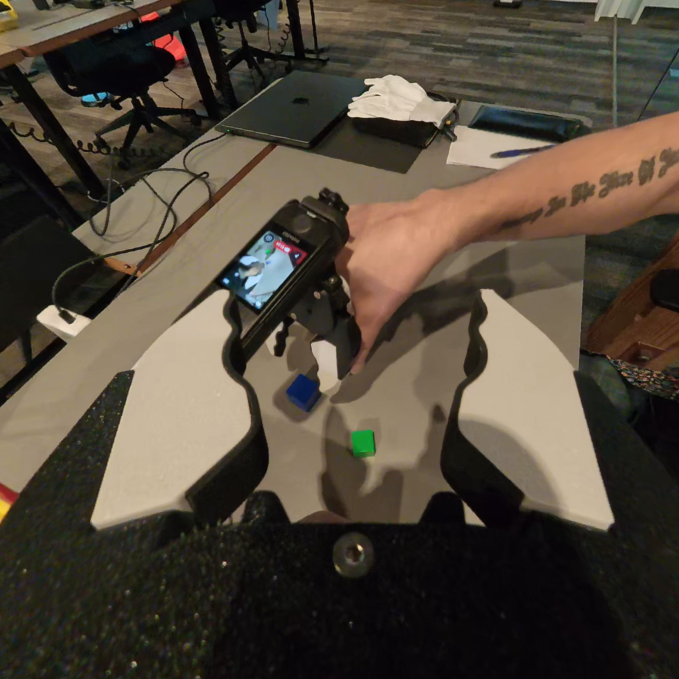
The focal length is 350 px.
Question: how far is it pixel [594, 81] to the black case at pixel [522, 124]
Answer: 115 in.

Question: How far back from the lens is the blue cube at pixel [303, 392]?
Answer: 14 in.

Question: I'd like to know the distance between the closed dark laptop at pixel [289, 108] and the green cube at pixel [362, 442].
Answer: 29 in.

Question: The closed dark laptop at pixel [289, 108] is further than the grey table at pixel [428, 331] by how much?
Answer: 12 in.

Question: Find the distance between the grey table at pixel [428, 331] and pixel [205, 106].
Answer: 108 in.

